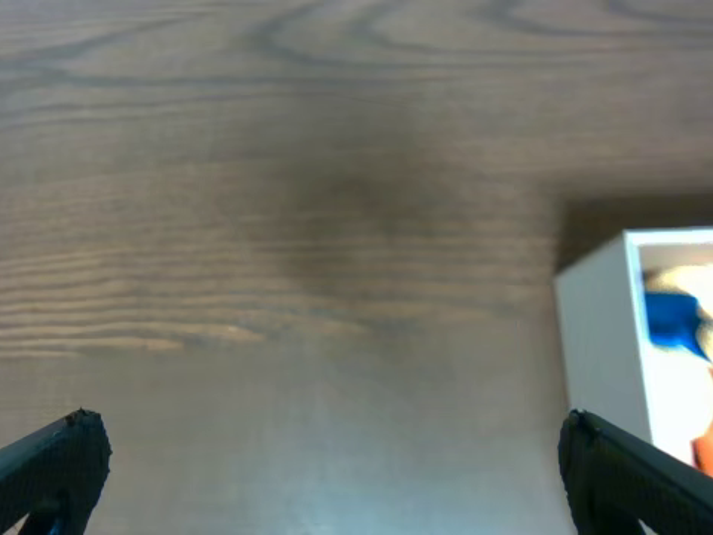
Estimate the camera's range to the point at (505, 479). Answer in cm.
Around 31.2 cm.
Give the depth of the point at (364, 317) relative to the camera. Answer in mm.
The depth is 340 mm.
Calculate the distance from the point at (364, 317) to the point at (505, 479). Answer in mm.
My estimate is 137 mm.
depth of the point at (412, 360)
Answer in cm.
Estimated at 33.2 cm.
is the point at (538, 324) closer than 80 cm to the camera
yes
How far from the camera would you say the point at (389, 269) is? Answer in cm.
34.8 cm or so.
